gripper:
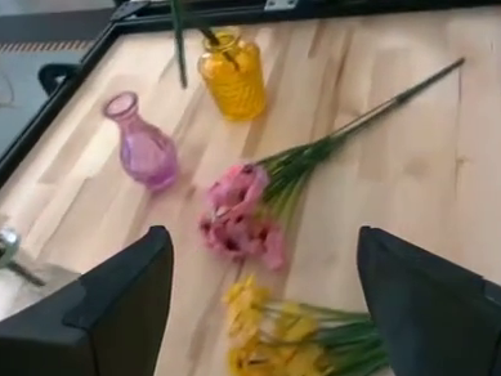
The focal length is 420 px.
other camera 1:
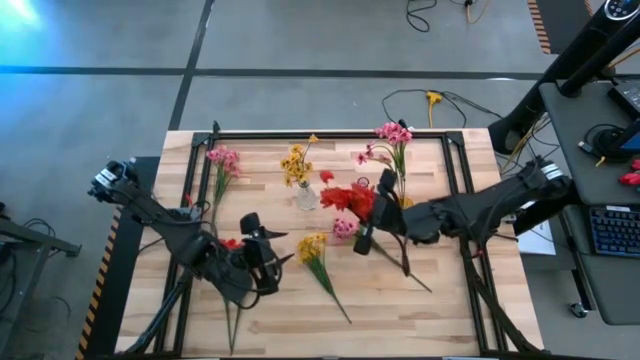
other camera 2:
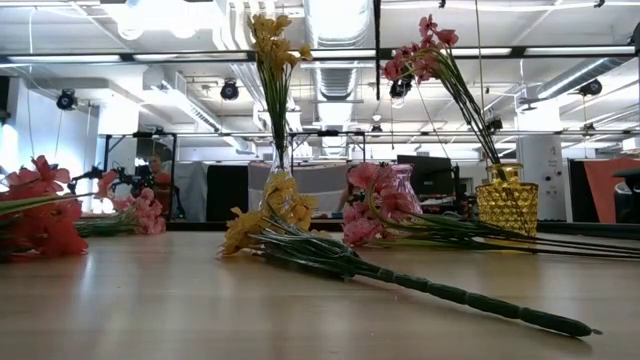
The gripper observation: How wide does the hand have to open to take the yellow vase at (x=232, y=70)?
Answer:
68 millimeters.
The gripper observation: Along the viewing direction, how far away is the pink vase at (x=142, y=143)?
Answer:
432 millimeters.
